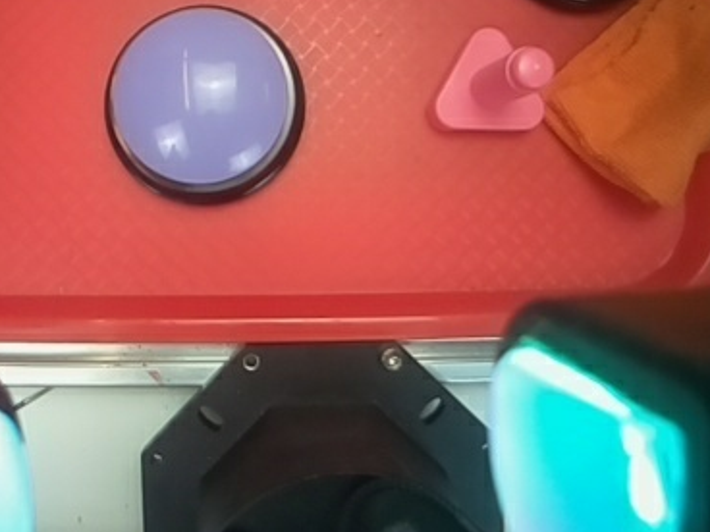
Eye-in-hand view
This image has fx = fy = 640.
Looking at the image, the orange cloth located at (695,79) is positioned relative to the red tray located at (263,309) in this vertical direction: up.
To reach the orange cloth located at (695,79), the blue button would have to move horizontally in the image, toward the right.
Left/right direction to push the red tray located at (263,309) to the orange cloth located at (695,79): right.
